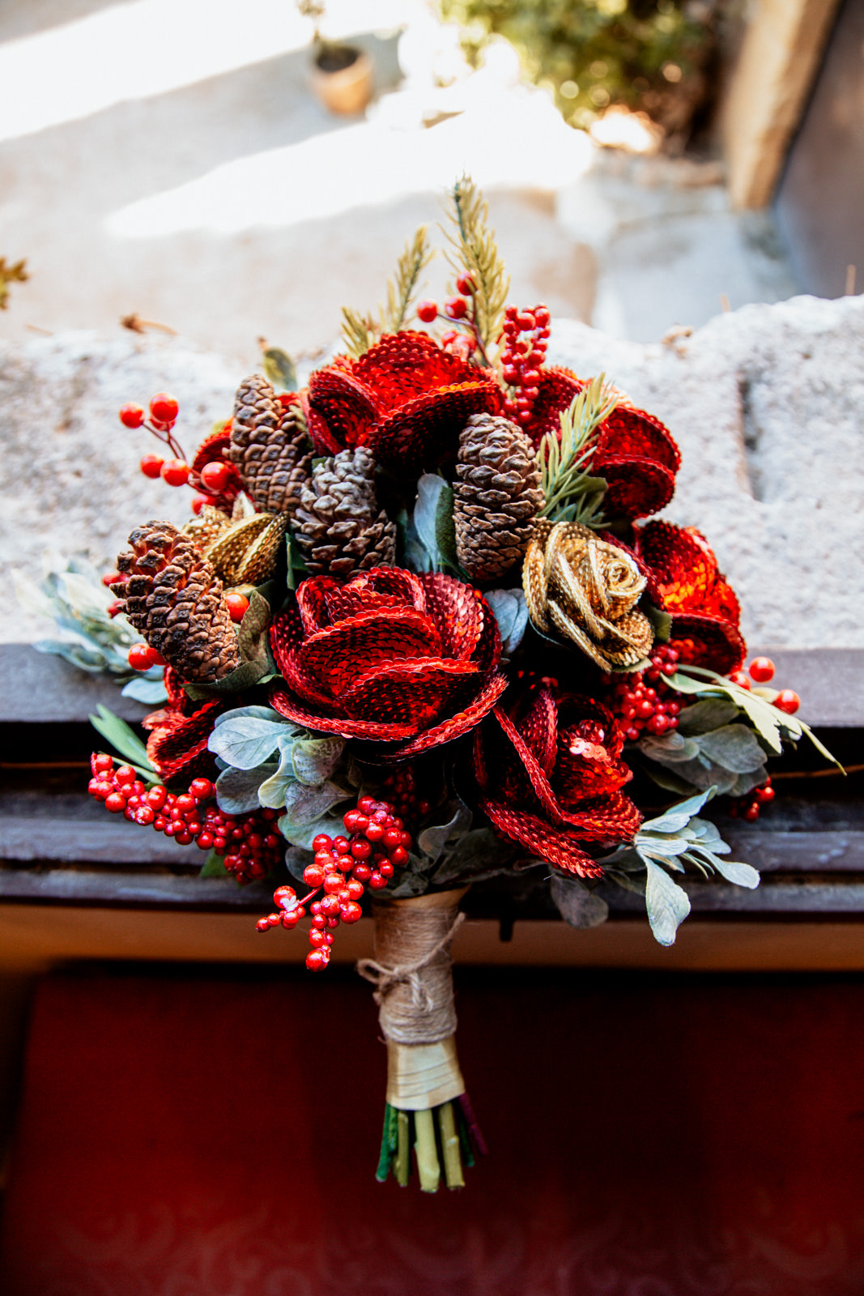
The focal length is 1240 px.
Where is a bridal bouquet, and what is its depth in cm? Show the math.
Location: (436, 654)
Edge pixels: (451, 194), (459, 1183)
Size in the image = sqrt((459 - 451)^2 + (1183 - 194)^2) = 989 px
True size: about 39.7 cm
Distance from the camera = focal length * true size / size in the image = 1240 * 39.7 / 989 = 49.8 cm
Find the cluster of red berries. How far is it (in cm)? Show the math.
Location: (192, 820)
Edge pixels: (93, 775), (280, 859)
Size in the image = sqrt((280 - 93)^2 + (859 - 775)^2) = 205 px
True size: about 8.3 cm
Distance from the camera = focal length * true size / size in the image = 1240 * 8.3 / 205 = 50.2 cm
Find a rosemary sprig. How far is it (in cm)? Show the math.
Location: (477, 258)
Edge pixels: (461, 178), (486, 354)
Size in the image = sqrt((486 - 461)^2 + (354 - 178)^2) = 178 px
True size: about 7.7 cm
Distance from the camera = focal length * true size / size in the image = 1240 * 7.7 / 178 = 53.6 cm
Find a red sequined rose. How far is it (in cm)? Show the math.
Location: (388, 658)
Edge pixels: (274, 651), (496, 664)
Size in the image = sqrt((496 - 274)^2 + (664 - 651)^2) = 222 px
True size: about 8.4 cm
Distance from the camera = focal length * true size / size in the image = 1240 * 8.4 / 222 = 46.9 cm
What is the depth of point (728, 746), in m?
0.535
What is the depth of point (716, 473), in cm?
70.7
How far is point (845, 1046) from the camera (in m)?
0.724
